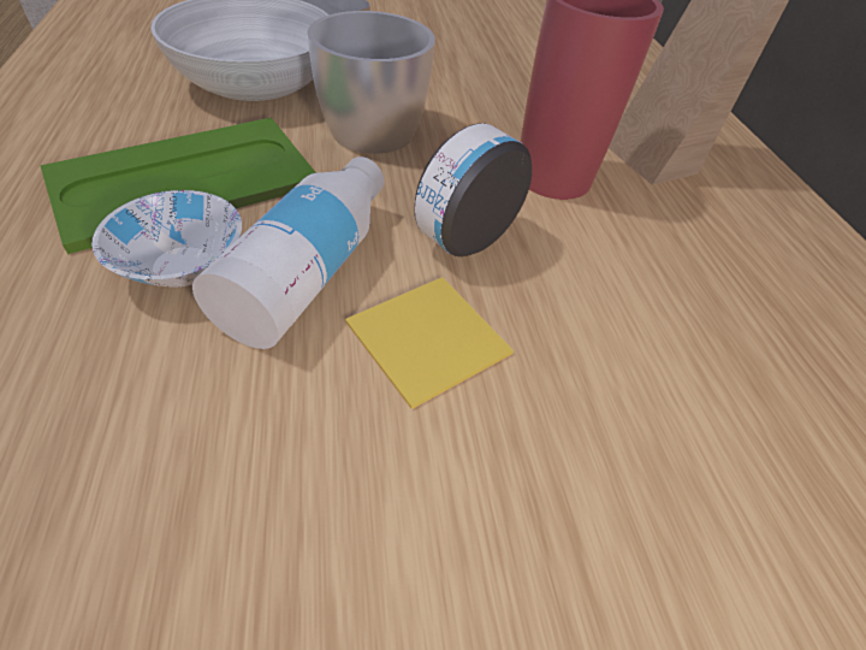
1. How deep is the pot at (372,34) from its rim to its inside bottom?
78 millimetres
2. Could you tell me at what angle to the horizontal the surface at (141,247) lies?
48 deg
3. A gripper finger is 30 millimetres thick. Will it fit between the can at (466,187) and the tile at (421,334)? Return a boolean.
false
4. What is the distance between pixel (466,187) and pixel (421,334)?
93 millimetres
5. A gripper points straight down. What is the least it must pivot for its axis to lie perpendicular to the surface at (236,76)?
72 deg
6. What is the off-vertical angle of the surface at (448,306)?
90 deg
